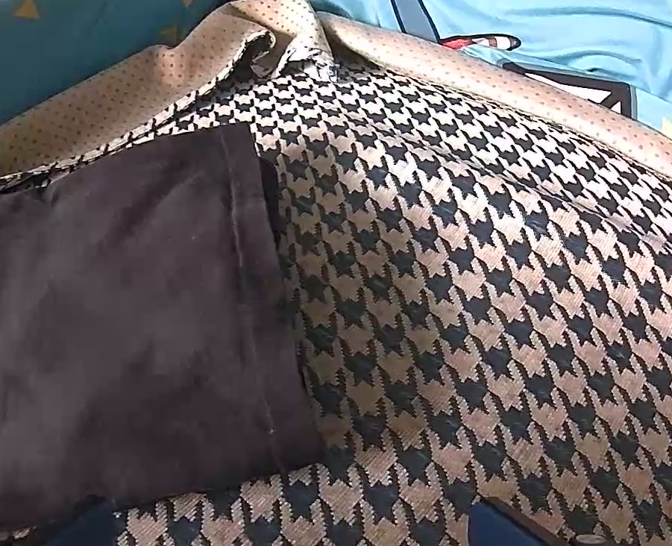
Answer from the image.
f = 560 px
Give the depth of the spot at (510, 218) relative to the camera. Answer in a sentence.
The spot at (510, 218) is at a depth of 30.1 centimetres.
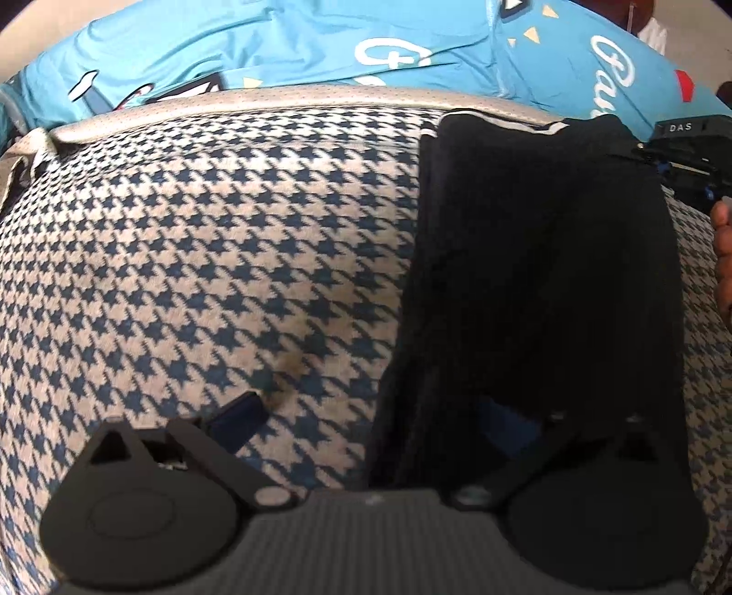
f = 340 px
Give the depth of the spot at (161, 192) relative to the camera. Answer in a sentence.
The spot at (161, 192) is at a depth of 22.2 centimetres.
